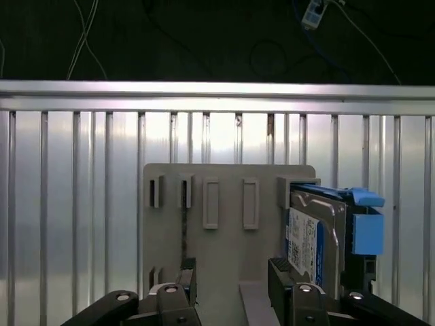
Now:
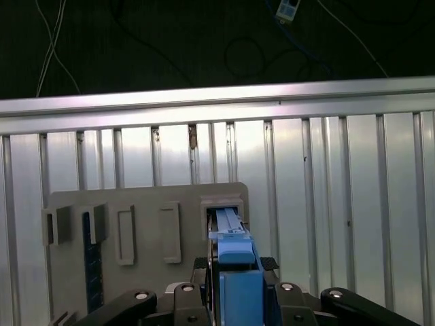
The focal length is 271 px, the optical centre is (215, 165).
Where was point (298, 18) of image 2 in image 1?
[322, 26]
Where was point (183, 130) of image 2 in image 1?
[263, 118]
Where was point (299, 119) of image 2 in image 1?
[361, 116]
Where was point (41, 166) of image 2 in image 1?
[138, 140]
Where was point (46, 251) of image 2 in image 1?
[137, 214]
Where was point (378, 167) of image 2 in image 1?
[424, 161]
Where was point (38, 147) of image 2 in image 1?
[136, 123]
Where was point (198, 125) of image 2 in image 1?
[276, 114]
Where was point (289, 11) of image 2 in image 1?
[315, 18]
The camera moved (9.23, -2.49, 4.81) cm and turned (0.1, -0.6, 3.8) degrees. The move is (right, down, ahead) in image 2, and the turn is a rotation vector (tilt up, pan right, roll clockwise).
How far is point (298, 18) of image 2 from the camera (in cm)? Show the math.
Match in image 1: (322, 26)
Lens distortion: small
Without the rotation = (322, 26) rotated by (-0.1, 0.6, -3.8) degrees = (316, 19)
Disparity in x = 316 − 298 = 18 px
Pixels from centre = 316 − 215 = 101 px
Depth = (focal length × move right − pixels from centre × move ahead) ÷ disparity = (271 × 9.23 − 101 × 4.81) ÷ 18 = (2501.33 − 485.81) ÷ 18 = 2015.52 ÷ 18 = 112.0 cm
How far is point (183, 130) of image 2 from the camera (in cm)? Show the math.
Match in image 1: (263, 118)
Lens distortion: small
Without the rotation = (263, 118) rotated by (-0.1, 0.6, -3.8) degrees = (263, 115)
Disparity in x = 263 − 183 = 80 px
Pixels from centre = 263 − 215 = 48 px
Depth = (focal length × move right − pixels from centre × move ahead) ÷ disparity = (271 × 9.23 − 48 × 4.81) ÷ 80 = (2501.33 − 230.88) ÷ 80 = 2270.45 ÷ 80 = 28.4 cm
